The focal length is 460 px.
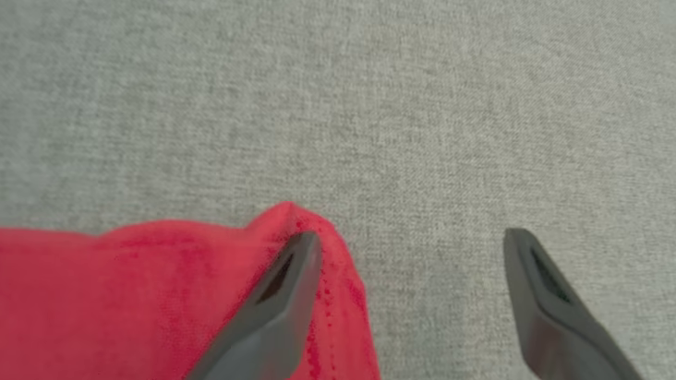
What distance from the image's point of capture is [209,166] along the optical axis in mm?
116

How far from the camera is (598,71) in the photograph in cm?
16.8

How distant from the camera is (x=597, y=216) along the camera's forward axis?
141 millimetres

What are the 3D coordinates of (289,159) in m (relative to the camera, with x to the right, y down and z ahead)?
(-0.012, -0.008, 0.121)

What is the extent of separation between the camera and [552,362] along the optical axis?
7.4 cm

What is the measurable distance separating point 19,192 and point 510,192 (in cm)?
12.4

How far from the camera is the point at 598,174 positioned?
0.484ft

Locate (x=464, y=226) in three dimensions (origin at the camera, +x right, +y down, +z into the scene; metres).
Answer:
(0.036, 0.010, 0.127)

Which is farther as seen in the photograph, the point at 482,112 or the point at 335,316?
the point at 482,112

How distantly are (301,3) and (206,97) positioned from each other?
45 millimetres

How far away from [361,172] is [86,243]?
0.217 feet

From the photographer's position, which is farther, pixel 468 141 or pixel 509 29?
pixel 509 29

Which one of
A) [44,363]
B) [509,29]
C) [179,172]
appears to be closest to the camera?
[44,363]

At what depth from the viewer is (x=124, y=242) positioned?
0.344 ft

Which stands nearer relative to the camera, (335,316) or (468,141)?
(335,316)

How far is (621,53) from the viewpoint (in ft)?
0.585

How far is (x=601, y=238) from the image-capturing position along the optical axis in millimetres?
138

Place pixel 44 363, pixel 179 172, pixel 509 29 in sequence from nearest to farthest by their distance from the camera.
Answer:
pixel 44 363
pixel 179 172
pixel 509 29

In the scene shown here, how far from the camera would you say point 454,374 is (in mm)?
110

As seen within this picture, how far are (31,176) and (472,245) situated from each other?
107 mm

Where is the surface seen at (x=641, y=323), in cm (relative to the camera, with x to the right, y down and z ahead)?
(9.4, 4.2, 13.0)

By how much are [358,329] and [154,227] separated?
0.052m
